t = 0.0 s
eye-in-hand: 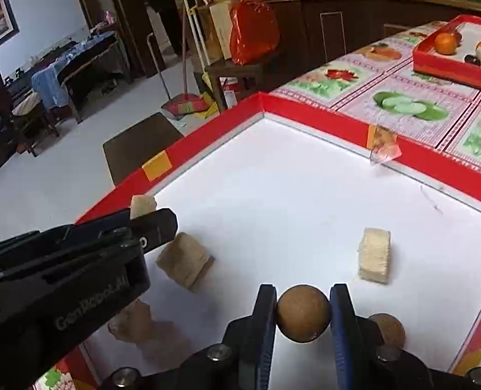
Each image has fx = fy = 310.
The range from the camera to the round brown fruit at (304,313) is 0.095 m.
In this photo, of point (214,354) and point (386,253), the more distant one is point (386,253).
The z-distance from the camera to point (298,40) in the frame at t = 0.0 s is 1.170 m.
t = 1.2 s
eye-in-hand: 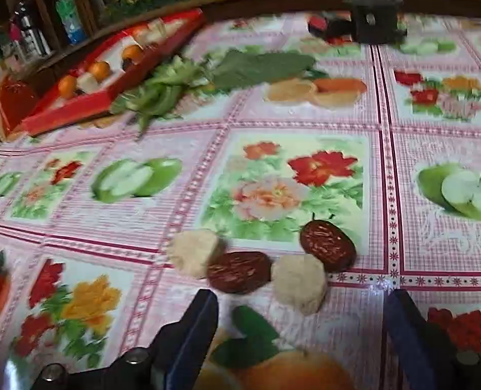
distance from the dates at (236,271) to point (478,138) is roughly 0.164 m
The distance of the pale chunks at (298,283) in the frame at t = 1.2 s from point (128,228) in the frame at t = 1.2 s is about 0.103 m.
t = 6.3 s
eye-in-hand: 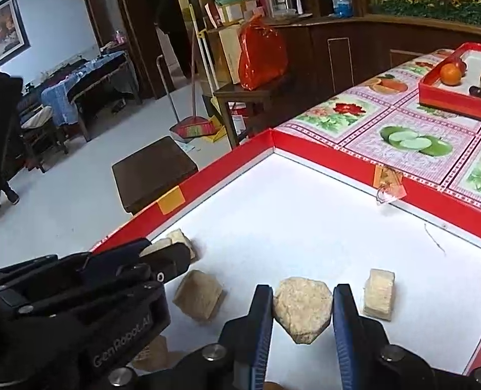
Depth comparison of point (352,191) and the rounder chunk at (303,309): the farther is point (352,191).
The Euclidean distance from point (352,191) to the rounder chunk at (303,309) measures 0.137 m.
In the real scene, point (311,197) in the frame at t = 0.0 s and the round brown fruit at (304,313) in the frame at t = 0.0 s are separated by 0.104 m, point to point.
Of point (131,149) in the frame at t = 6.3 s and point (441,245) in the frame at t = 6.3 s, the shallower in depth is point (441,245) in the frame at t = 6.3 s.
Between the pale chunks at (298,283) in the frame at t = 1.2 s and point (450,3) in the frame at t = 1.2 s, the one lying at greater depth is point (450,3) in the frame at t = 1.2 s.
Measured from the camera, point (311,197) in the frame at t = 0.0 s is 0.190 m away.
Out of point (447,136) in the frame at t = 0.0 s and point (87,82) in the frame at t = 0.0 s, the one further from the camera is point (87,82) in the frame at t = 0.0 s.
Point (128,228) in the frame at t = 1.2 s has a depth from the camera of 0.166 m.
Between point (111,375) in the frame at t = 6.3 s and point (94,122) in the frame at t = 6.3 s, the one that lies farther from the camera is point (94,122) in the frame at t = 6.3 s.
